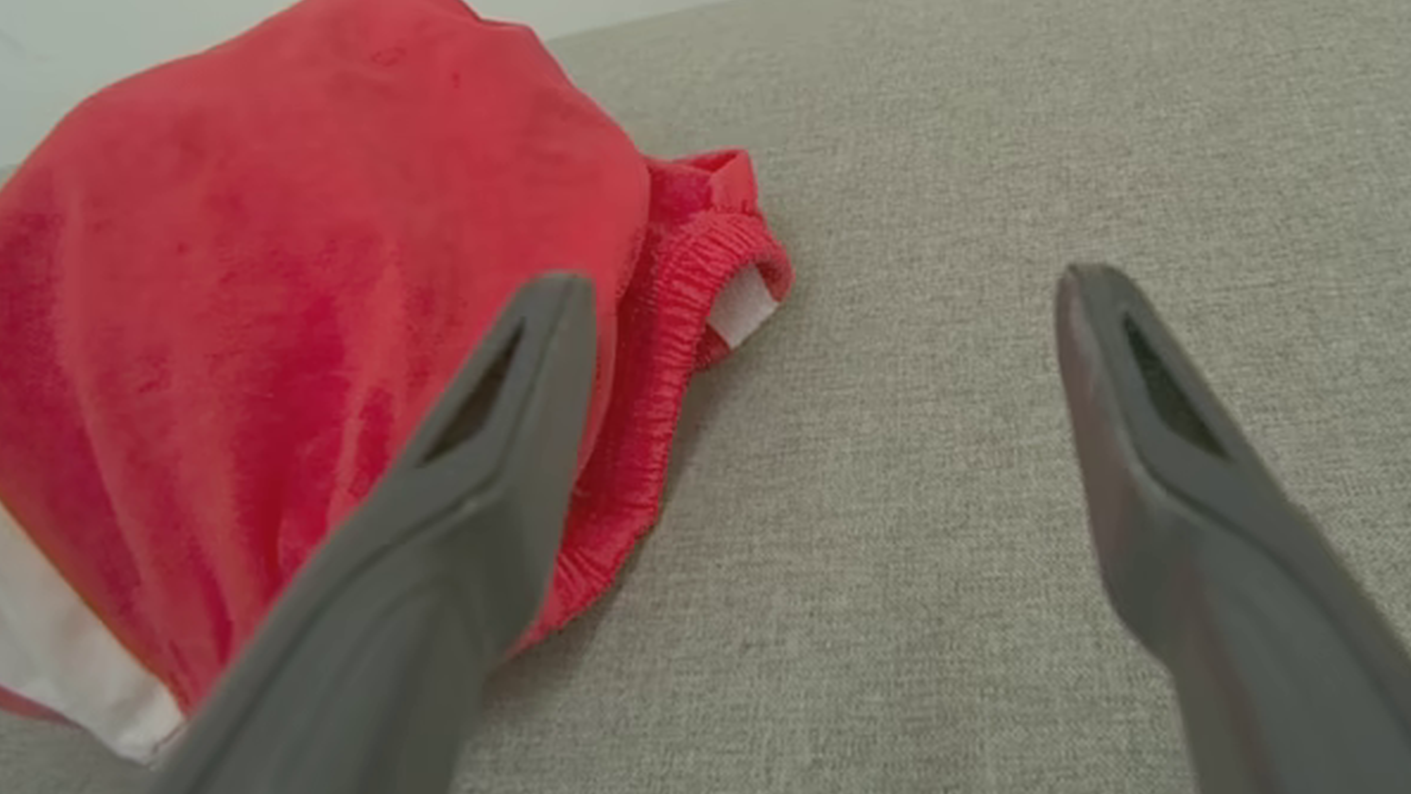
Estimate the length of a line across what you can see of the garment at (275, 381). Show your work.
Real size ≈ 15.8 cm
Opposite edges: (79, 721), (483, 21)
Size in pixels = √((483 - 79)² + (721 - 21)²) = 808 px
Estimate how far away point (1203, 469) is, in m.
0.085
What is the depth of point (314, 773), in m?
0.062
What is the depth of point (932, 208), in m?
0.299
